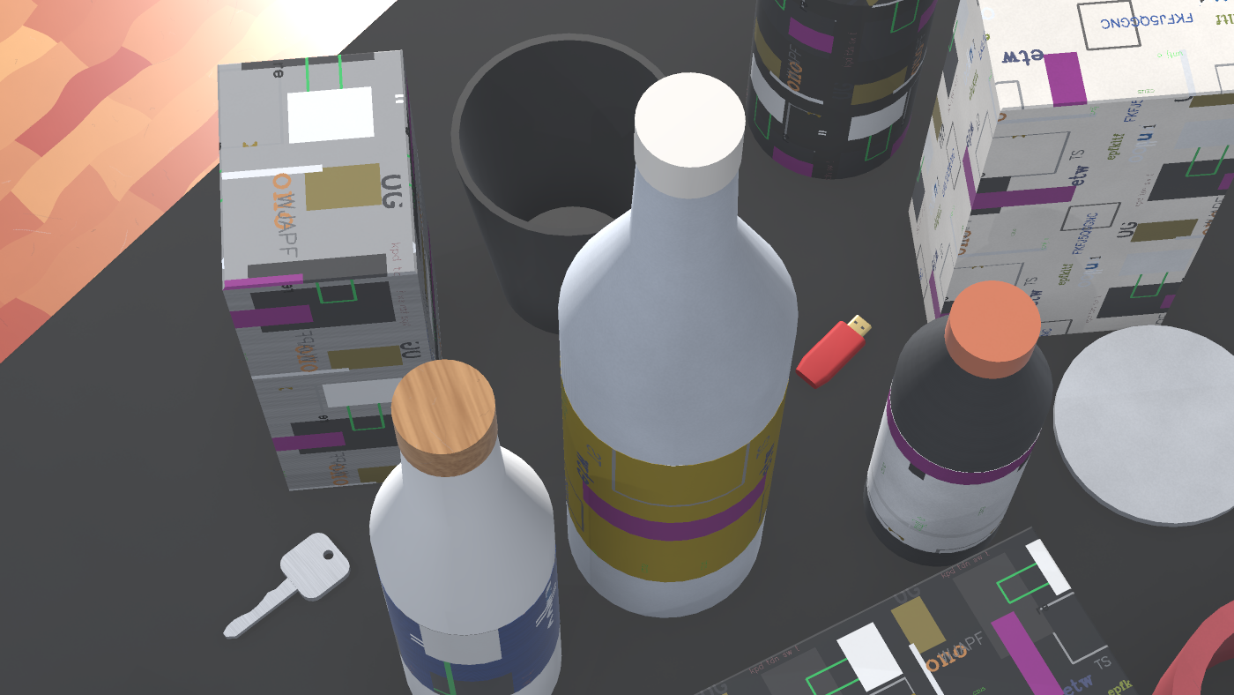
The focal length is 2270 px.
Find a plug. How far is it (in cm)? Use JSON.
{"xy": [833, 352], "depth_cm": 91.1}
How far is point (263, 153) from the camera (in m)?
0.756
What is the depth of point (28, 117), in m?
1.741
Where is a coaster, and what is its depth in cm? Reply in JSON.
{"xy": [1150, 424], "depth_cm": 90.0}
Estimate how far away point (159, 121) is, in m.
1.740
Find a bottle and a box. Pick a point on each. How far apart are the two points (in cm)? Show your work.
Bottle: pixel (465, 545), depth ~ 70.1 cm
Box: pixel (326, 255), depth ~ 74.0 cm
Gap in the image plane ~ 10.3 cm
Depth gap = 74.0 - 70.1 = 3.9 cm
Distance = sqrt(gap in the image plane**2 + depth gap**2) = sqrt(10.3**2 + 3.9**2) = 11.0 cm
